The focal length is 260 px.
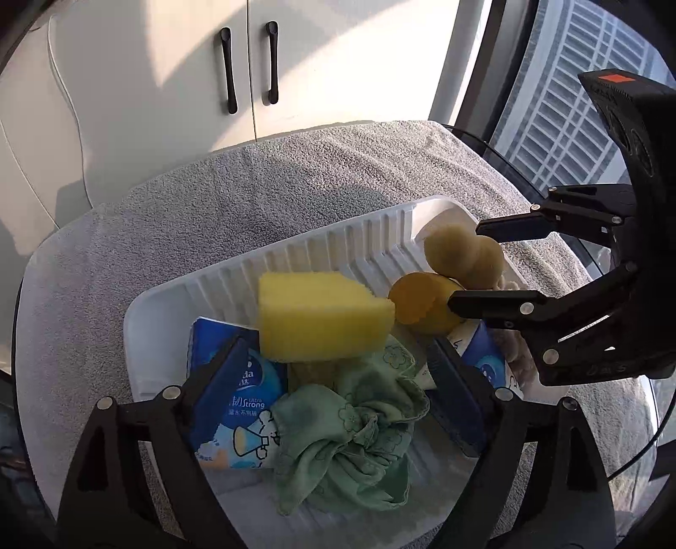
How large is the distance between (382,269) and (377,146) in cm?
18.7

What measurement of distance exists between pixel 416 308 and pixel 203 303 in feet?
0.449

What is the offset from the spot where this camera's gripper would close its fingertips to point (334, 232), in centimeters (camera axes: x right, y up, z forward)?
(-0.1, 6.0, 4.5)

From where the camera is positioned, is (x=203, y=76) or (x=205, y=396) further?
(x=203, y=76)

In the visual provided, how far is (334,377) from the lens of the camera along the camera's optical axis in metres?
0.121

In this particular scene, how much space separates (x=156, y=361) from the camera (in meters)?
0.126

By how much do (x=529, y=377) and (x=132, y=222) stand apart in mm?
367

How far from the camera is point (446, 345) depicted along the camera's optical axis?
3.91 inches

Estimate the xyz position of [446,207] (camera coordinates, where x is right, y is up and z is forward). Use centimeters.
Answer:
(9.6, 5.4, 20.8)

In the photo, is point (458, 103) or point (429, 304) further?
point (458, 103)

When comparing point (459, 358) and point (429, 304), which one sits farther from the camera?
point (429, 304)

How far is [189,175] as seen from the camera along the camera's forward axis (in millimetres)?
248

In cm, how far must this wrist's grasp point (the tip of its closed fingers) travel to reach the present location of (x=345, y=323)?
2.1

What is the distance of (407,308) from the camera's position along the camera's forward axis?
15.7cm

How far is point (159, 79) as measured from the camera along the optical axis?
0.668 ft

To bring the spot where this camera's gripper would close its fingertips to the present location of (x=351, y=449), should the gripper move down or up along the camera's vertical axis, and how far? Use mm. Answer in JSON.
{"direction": "down", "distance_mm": 47}

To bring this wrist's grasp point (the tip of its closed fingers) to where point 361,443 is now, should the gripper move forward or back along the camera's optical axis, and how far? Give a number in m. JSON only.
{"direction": "back", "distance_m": 0.033}

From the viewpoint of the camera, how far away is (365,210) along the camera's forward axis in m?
0.233

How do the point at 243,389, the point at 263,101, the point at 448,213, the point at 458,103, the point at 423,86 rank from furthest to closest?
1. the point at 458,103
2. the point at 423,86
3. the point at 263,101
4. the point at 448,213
5. the point at 243,389

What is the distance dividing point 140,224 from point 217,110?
0.652 feet

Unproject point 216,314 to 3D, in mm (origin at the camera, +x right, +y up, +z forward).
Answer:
(-81, -31, 163)

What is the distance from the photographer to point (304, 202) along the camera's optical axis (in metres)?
0.232

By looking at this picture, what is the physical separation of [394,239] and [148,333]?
192 millimetres

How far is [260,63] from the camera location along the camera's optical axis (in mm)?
263

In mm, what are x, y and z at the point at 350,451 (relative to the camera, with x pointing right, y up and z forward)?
(6, -83, 97)

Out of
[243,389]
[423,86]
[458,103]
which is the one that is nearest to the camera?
[243,389]

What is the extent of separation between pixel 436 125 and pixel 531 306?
1.240 feet
